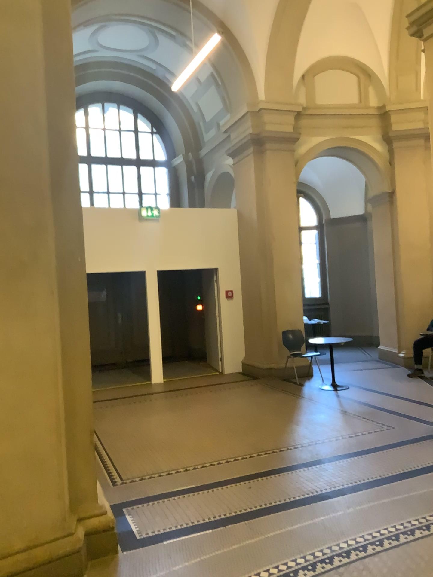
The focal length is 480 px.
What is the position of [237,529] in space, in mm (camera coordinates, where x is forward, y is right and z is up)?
(3137, 139, -1613)

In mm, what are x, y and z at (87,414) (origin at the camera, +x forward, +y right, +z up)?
(3057, -810, -842)

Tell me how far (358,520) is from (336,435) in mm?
1676

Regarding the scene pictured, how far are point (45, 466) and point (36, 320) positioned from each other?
0.82 m

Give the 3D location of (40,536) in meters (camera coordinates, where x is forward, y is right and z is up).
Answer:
(2.65, -0.96, -1.40)

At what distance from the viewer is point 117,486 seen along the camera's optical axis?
12.6ft

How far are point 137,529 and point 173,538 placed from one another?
0.27 metres

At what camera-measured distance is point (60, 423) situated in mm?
2801

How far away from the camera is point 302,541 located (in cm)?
295

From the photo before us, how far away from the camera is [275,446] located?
4.66 metres

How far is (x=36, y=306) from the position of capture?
2719 mm

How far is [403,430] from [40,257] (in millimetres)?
3889

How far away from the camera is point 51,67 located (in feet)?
9.45

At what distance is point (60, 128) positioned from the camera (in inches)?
117

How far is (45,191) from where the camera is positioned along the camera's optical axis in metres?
2.87

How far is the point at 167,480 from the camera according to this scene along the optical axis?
13.1 ft
